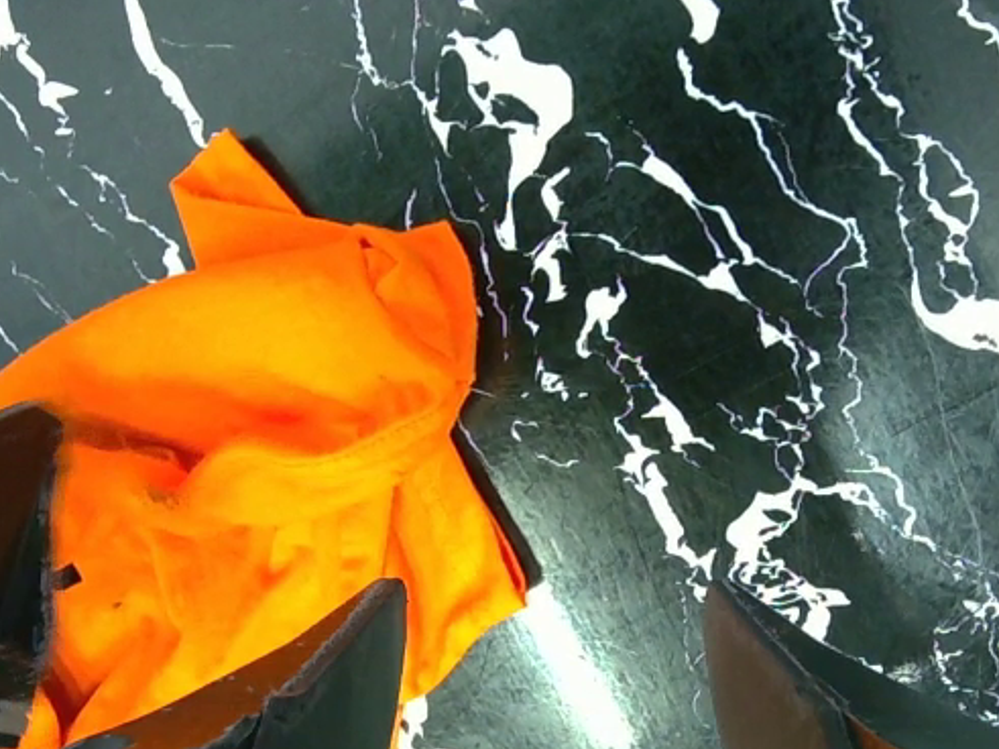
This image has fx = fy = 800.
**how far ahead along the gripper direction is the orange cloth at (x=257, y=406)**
8.7 cm.

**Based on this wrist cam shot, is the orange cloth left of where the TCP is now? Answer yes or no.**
Yes.

